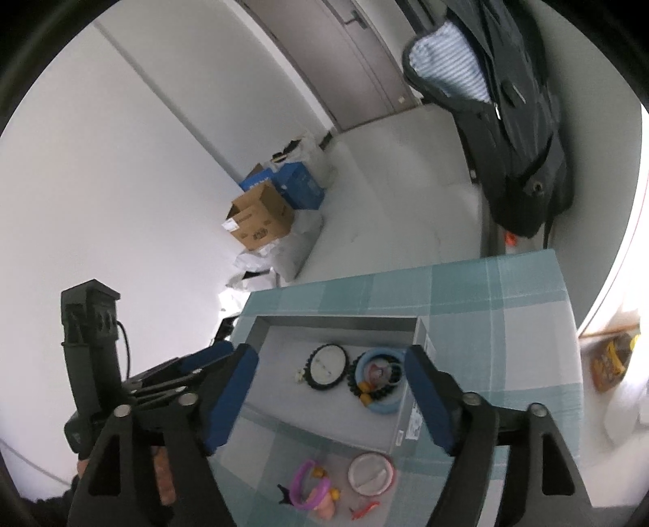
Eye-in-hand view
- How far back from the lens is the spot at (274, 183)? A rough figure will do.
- Roughly 1170 millimeters
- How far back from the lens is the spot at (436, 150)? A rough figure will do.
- Roughly 1182 millimeters
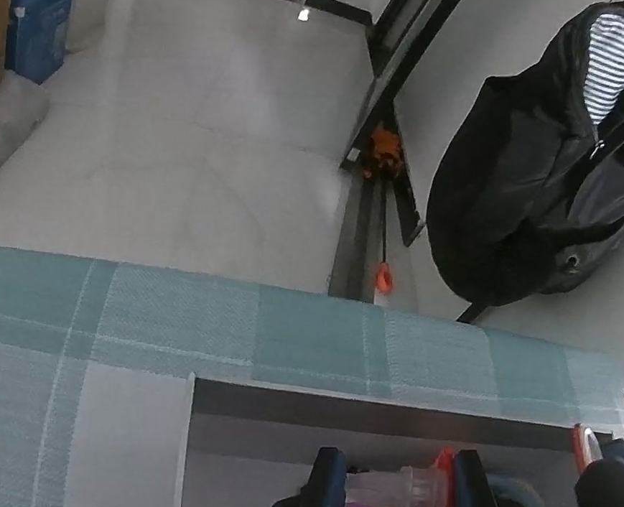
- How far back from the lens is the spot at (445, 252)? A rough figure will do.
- Roughly 524 millimeters
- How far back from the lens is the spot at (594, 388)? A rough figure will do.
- Roughly 262 millimeters
